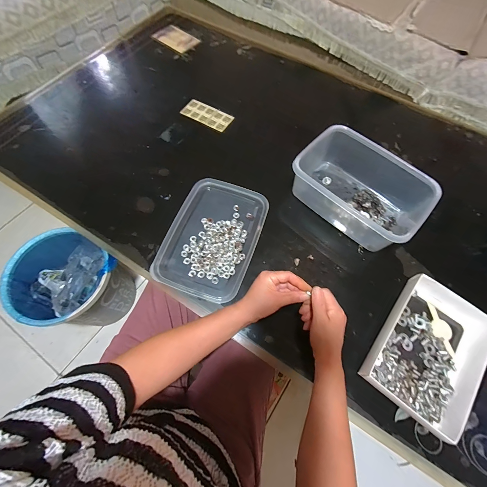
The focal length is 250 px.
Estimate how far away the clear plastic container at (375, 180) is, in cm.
51.0
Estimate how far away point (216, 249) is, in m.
0.49
